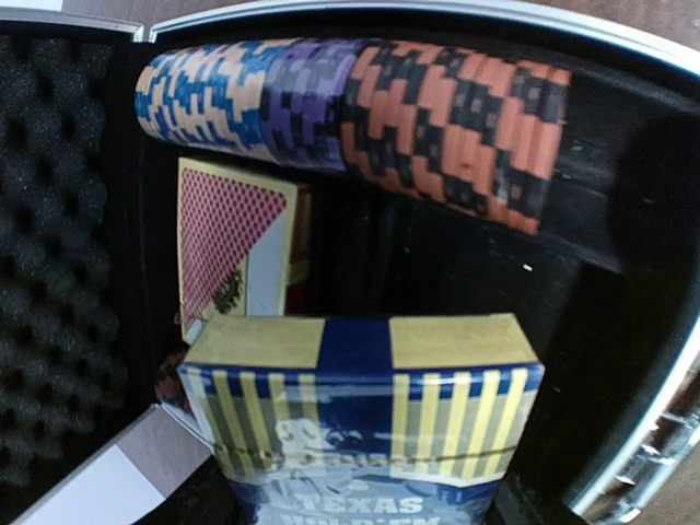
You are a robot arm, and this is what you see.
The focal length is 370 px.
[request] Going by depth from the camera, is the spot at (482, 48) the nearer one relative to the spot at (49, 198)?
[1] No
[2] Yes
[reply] [2]
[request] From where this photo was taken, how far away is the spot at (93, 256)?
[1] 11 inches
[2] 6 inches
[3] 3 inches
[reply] [2]
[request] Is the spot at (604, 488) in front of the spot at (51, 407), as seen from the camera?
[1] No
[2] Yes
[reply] [2]
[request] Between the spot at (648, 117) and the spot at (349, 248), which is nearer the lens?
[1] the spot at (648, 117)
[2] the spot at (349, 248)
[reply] [1]
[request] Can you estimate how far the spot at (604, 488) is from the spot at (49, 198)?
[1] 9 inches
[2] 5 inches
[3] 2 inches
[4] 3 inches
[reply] [1]
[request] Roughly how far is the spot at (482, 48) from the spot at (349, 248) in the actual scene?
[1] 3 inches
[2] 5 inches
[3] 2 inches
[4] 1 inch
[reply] [1]
